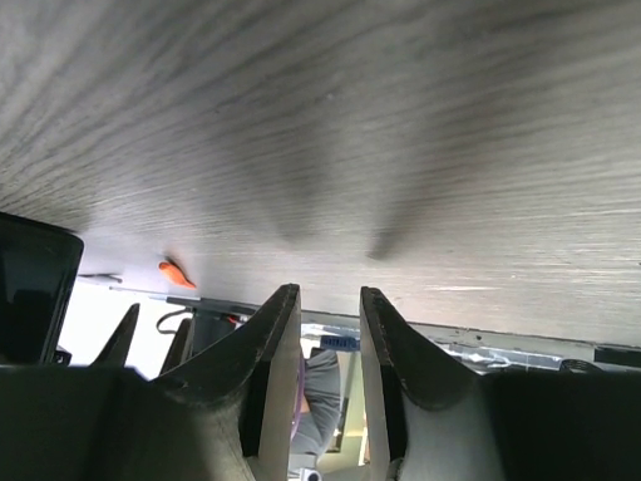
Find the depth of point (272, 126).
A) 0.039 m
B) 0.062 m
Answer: B
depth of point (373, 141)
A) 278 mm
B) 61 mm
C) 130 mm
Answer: B
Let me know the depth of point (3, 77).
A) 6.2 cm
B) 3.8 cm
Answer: A
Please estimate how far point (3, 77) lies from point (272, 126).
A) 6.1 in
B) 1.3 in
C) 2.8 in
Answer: B
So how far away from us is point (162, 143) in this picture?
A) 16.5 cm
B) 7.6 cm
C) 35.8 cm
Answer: B
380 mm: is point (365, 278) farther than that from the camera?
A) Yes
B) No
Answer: B
